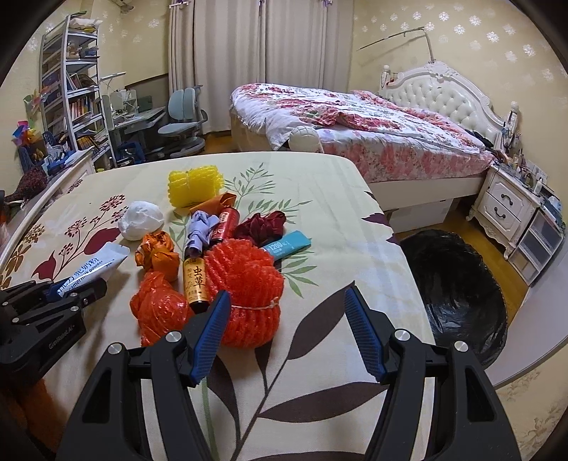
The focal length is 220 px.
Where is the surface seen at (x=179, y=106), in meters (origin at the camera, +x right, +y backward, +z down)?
(-1.204, -1.904, -1.487)

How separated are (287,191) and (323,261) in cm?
13.5

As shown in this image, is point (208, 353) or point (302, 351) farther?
point (302, 351)

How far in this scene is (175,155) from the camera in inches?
77.06

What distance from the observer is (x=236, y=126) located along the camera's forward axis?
181.9 centimetres

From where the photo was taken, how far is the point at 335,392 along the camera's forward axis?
122 mm

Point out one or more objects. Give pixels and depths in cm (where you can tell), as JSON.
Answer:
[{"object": "nightstand", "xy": [504, 206]}, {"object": "desk chair", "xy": [185, 121], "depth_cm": 205.8}, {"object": "red foam net", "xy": [245, 284]}, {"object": "black bag", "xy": [458, 294], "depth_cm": 34.0}, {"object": "bed", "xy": [355, 121], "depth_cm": 72.4}]

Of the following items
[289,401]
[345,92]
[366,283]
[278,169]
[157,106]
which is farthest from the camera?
[345,92]

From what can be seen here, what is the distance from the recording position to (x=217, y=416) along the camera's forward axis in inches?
4.07

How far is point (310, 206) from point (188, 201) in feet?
0.53

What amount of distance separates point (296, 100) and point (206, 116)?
1.40 m

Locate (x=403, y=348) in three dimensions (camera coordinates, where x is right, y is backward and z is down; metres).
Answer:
(0.043, -0.065, 0.041)

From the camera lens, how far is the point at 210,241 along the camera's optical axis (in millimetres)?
197

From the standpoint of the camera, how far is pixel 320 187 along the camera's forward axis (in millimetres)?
320

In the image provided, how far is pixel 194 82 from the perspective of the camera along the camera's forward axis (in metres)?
1.99

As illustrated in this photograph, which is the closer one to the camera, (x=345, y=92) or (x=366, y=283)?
(x=366, y=283)

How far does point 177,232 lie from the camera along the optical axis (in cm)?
23.4

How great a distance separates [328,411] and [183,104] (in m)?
2.67
